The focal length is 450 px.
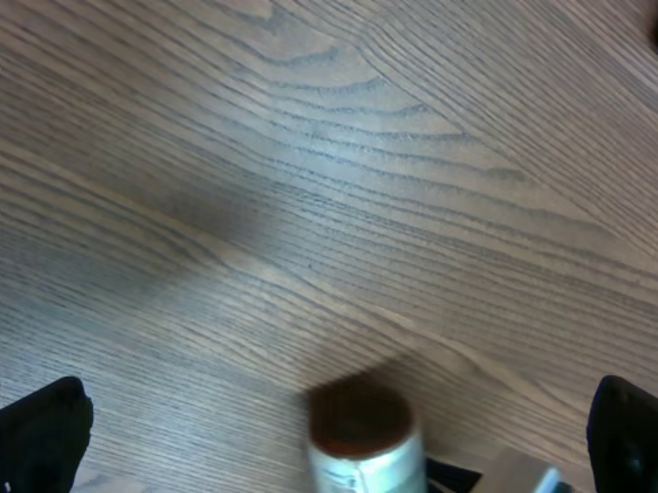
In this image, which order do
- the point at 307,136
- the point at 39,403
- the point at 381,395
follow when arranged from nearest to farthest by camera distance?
1. the point at 39,403
2. the point at 307,136
3. the point at 381,395

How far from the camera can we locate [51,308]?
0.756 ft

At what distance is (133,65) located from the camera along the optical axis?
215 millimetres

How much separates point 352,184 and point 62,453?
0.206 metres

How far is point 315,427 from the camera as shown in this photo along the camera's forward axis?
0.882ft

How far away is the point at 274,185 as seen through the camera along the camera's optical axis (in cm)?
24.9

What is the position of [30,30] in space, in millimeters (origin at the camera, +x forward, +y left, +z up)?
(199, 138, 100)

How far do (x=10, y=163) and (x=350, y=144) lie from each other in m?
0.175

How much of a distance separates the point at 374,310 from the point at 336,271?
0.038m

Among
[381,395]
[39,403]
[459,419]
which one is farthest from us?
[459,419]

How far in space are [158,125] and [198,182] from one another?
0.035 m

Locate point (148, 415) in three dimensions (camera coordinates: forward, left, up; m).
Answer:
(0.261, 0.108, -0.101)

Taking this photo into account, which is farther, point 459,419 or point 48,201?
point 459,419

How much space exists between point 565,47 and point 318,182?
0.583ft

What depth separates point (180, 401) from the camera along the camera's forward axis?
0.867 ft

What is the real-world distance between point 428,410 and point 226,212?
20.0 centimetres

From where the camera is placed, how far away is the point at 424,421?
0.321m

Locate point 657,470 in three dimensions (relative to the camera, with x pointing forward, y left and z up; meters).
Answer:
(0.073, -0.053, -0.036)

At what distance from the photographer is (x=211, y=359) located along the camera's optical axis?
26.3 centimetres

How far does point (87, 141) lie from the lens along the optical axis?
21.6cm

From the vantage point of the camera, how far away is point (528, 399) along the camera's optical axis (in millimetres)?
344

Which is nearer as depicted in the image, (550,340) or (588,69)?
(588,69)
